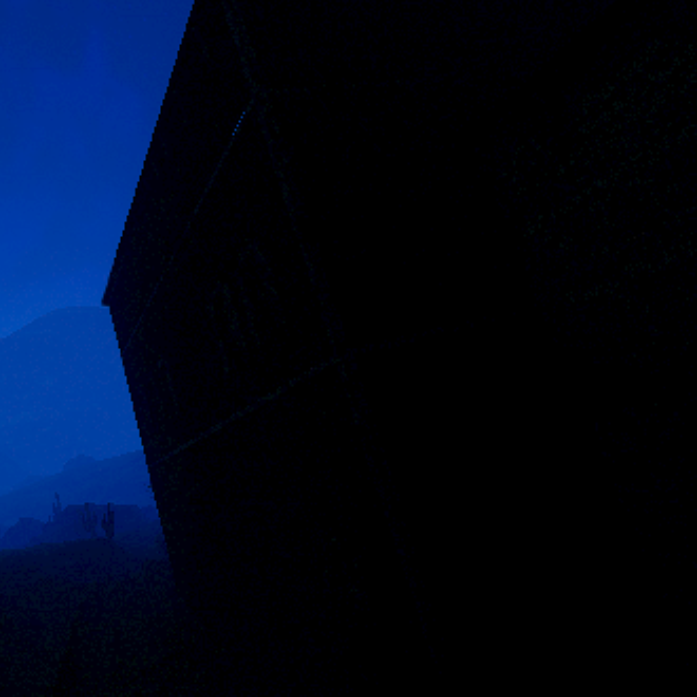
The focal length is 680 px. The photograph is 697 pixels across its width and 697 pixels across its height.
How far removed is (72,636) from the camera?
20.1m

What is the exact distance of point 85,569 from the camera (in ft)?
141

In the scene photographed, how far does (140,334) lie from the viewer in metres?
19.7

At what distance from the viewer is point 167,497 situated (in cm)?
2076

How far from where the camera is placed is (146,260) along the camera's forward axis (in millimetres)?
17213

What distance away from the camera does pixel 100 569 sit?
143ft

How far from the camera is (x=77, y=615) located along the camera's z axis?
23697mm

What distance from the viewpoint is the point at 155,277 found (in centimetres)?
1676
